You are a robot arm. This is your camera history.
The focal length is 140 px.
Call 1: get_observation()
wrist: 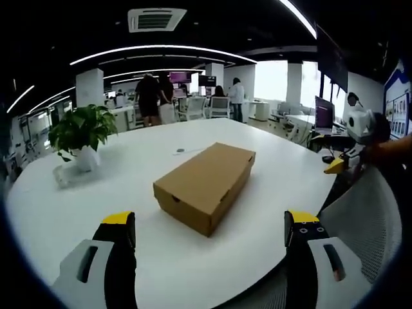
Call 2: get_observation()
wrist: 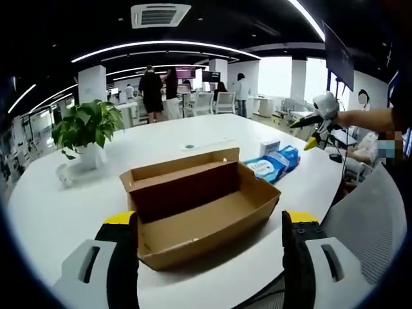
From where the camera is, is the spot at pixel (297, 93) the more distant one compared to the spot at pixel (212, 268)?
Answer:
yes
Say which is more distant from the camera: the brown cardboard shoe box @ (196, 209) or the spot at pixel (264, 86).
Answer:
spot at pixel (264, 86)
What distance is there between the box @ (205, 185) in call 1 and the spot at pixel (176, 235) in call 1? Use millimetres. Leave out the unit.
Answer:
137
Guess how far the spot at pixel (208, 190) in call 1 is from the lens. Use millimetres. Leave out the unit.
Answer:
277
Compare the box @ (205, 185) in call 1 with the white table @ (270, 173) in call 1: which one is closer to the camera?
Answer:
box
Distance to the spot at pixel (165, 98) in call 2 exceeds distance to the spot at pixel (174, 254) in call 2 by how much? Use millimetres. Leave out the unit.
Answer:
2539
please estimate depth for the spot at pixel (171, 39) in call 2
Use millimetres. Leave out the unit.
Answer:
3044
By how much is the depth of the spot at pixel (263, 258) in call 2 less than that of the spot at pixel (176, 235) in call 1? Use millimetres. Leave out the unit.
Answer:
60
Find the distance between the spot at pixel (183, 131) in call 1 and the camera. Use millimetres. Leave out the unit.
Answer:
942
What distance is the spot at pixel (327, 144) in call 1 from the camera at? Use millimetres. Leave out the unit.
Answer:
260
